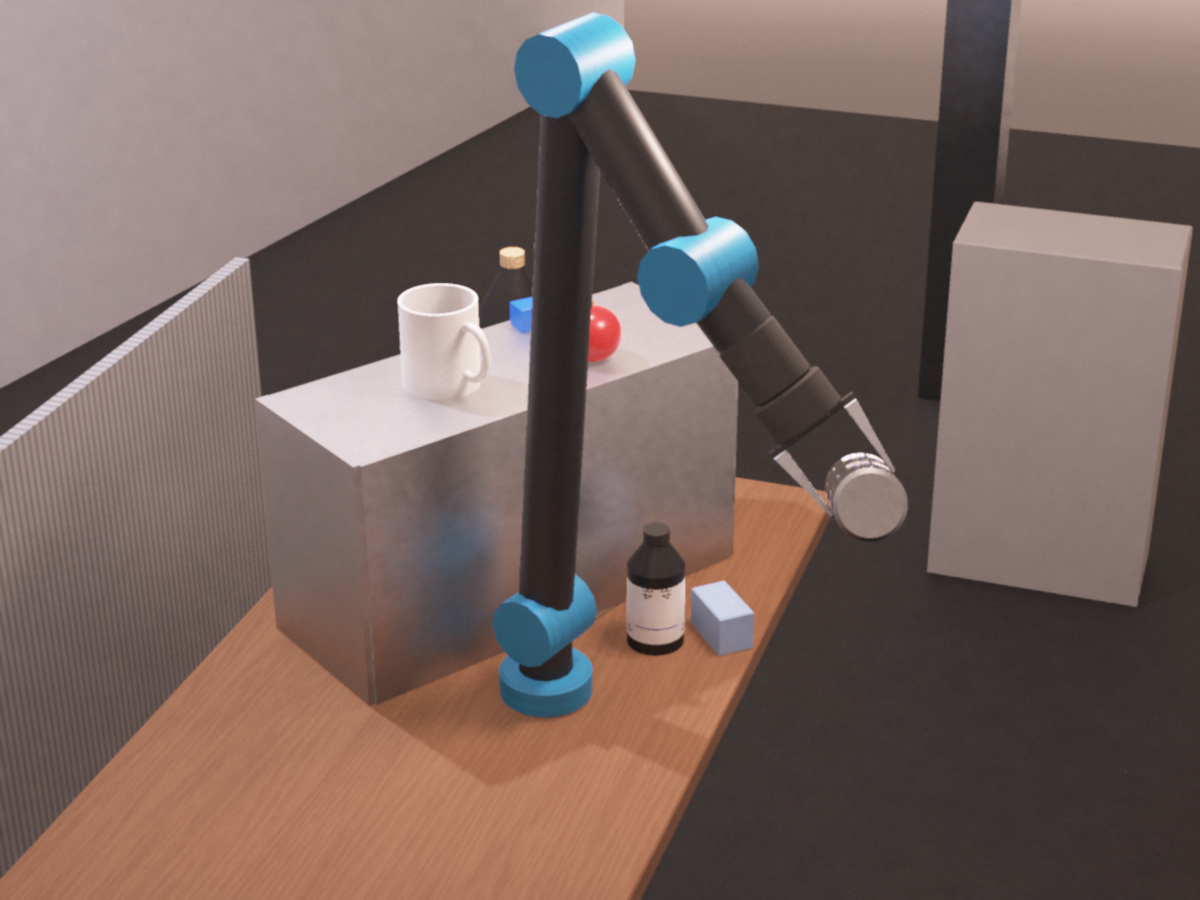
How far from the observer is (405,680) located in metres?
2.242

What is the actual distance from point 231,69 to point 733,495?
3505 millimetres

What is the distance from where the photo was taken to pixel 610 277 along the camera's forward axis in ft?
18.702

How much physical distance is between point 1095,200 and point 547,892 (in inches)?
183.81

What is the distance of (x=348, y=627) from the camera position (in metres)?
2.211

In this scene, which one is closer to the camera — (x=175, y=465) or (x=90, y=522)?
(x=90, y=522)

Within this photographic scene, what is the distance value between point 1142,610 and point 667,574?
215.9cm

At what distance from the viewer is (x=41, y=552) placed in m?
2.413

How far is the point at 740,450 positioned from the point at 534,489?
2.718 metres

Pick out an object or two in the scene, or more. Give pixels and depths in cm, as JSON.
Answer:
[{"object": "can", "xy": [865, 497], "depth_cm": 182.8}, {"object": "bottle", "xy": [655, 594], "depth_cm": 227.6}]

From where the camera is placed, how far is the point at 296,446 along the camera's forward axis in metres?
2.184

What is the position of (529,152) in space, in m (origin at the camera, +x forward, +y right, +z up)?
(6.611, -0.225, 0.949)

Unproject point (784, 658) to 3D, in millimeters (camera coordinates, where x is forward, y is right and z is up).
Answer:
(4016, 357, -404)

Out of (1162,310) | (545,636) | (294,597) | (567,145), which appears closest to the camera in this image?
(567,145)

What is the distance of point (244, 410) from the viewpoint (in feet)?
9.349

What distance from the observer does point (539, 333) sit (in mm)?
2011

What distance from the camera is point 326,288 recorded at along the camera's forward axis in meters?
5.641

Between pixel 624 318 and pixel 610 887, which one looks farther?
pixel 624 318
